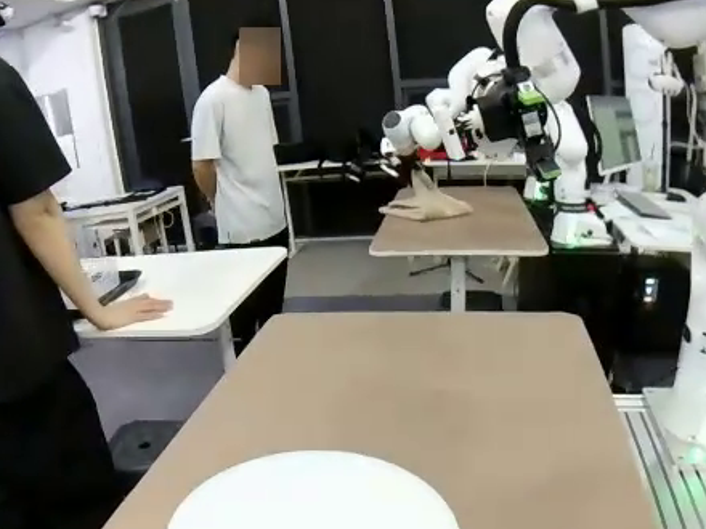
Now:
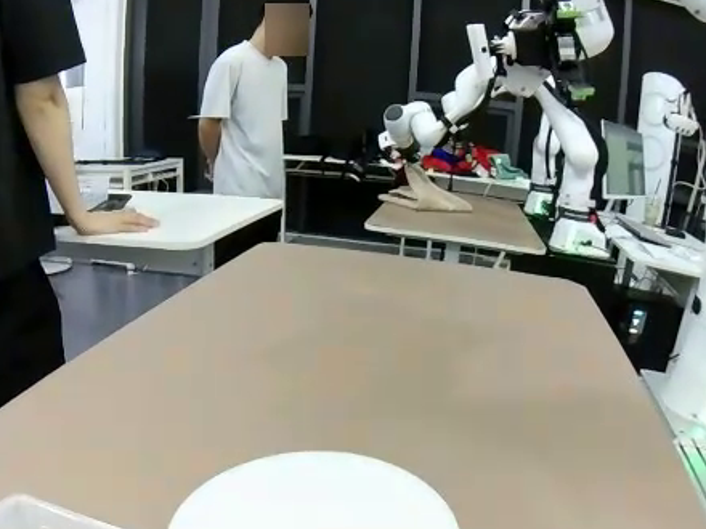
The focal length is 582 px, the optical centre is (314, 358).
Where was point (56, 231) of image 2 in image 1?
[77, 328]
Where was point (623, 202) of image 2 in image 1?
[621, 173]
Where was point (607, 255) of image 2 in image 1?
[609, 242]
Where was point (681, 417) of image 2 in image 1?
[680, 440]
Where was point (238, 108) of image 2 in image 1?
[227, 146]
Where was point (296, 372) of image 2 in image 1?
hidden
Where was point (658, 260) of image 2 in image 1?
[659, 241]
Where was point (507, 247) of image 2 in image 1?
[510, 253]
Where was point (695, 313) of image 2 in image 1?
[687, 341]
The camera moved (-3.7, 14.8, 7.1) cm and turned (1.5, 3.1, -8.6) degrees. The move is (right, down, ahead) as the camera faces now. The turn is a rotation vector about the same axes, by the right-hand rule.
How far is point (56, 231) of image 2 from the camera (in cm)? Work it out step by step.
Same point in image 1: (77, 328)
Lens distortion: too large to triangulate
Depth by eye ≈ 113.3 cm
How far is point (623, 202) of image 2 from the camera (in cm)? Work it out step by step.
Same point in image 1: (621, 173)
Lens distortion: too large to triangulate
Depth by eye ≈ 261.2 cm
